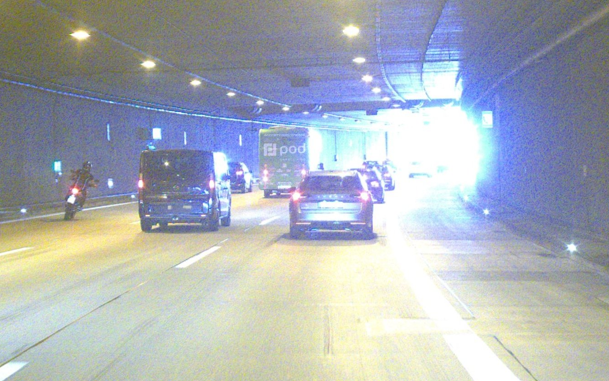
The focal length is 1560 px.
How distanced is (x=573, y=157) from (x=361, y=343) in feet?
73.9

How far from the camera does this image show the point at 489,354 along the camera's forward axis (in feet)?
42.2

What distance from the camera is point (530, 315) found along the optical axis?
1627cm

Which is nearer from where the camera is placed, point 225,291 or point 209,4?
point 225,291

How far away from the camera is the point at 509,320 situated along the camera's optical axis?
15.7 meters

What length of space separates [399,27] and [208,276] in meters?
20.9

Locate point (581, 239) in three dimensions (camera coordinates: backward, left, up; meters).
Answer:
(-29.81, -5.30, -0.93)

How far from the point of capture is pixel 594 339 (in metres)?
14.2

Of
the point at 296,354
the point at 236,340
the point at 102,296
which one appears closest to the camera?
the point at 296,354

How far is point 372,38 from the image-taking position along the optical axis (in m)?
44.5

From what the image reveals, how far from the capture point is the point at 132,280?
20.9 meters

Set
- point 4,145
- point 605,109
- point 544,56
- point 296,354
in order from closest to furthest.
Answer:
point 296,354 < point 605,109 < point 544,56 < point 4,145

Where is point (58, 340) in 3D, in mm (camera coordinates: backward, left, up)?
(-13652, 2151, -1301)

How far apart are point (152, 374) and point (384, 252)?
1659 cm

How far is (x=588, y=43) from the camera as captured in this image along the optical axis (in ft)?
106

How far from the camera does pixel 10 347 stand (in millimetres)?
13273

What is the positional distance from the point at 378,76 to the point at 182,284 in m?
41.8

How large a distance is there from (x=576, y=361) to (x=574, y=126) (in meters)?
23.0

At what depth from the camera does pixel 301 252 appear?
2816cm

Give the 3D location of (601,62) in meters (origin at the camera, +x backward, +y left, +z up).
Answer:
(-30.53, -5.81, 2.48)

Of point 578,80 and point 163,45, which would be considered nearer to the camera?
point 578,80

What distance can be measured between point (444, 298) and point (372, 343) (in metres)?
4.89

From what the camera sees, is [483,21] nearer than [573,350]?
No
